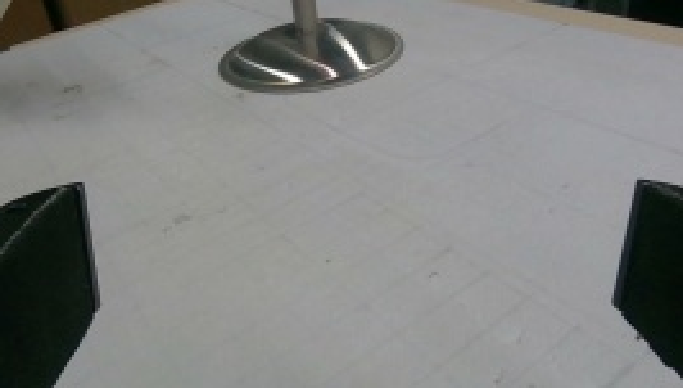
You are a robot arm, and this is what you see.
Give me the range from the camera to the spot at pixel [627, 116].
approximately 12.5 inches
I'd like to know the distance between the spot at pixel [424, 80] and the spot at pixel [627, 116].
approximately 4.9 inches
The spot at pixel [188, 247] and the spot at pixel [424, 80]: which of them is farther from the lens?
the spot at pixel [424, 80]
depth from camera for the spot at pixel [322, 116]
approximately 14.0 inches
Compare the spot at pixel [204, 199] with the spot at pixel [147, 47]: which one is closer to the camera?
the spot at pixel [204, 199]
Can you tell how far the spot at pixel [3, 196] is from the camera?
approximately 12.2 inches
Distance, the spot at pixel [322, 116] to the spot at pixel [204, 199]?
approximately 4.1 inches
